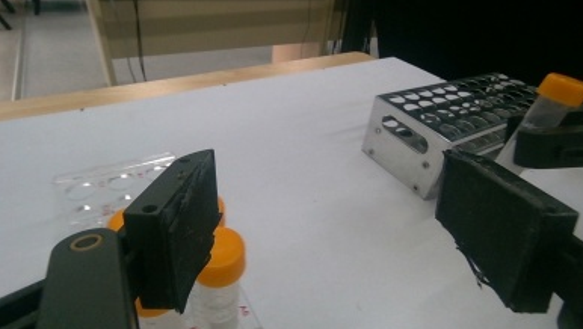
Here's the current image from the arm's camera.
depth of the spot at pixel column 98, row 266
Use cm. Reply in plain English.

The distance between the lens and the spot at pixel column 98, row 266 is 5.7 cm.

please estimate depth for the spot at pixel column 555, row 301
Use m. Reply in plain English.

The spot at pixel column 555, row 301 is at a depth of 0.258 m.

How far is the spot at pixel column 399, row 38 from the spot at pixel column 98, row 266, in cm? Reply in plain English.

From the spot at pixel column 399, row 38 to the spot at pixel column 98, row 266 it is 159.9 cm.

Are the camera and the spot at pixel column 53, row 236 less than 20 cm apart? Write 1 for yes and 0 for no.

0

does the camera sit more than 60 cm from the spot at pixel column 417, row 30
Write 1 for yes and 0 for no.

1

